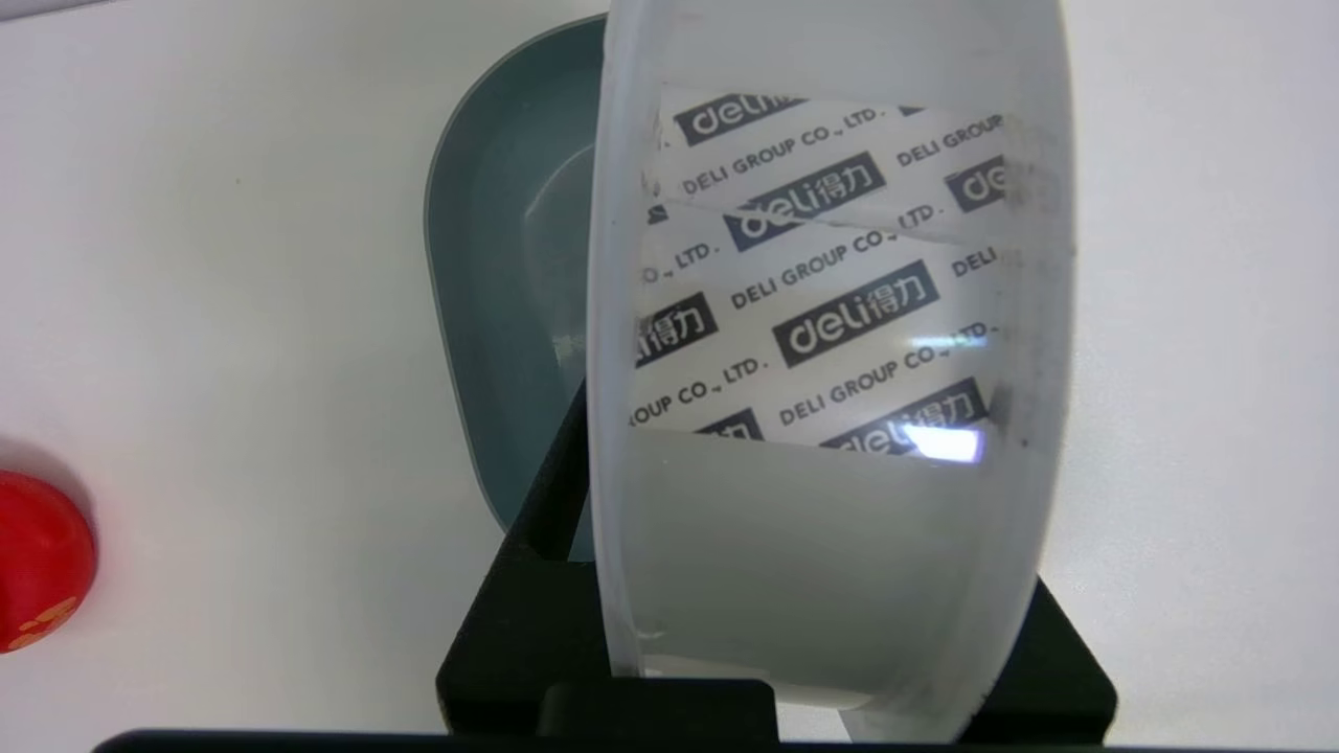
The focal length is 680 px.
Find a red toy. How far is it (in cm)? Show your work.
Location: (48, 561)
Edges: (47, 484), (47, 634)
Size in the image = 634 - 484 = 150 px
Actual size: about 3.8 cm
Distance from the camera = focal length * actual size / size in the image = 680 * 3.8 / 150 = 17.2 cm
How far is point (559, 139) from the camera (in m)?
0.173
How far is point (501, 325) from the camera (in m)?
0.174
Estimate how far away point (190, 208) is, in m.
0.183
